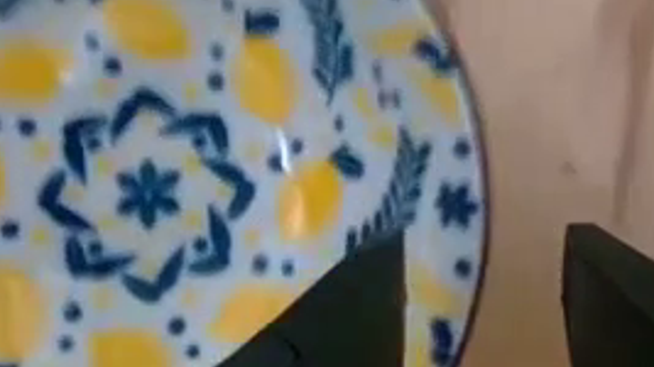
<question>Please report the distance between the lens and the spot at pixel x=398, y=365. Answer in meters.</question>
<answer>About 0.089m.</answer>
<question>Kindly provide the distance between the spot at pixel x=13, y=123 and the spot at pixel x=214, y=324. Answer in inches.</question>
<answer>Close to 2.4in.</answer>
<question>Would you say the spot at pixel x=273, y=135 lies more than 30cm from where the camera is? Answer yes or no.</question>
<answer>No.</answer>
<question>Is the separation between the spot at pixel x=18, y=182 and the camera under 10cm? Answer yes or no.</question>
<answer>No.</answer>
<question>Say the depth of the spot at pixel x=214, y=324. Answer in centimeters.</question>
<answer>I'd estimate 17.4cm.</answer>
